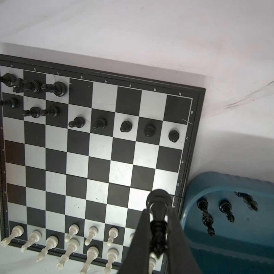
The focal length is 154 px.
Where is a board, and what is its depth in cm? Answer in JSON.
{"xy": [98, 154], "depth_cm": 24.0}
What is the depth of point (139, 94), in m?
0.218
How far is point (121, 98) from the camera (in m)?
0.221
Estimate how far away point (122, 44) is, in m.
0.227
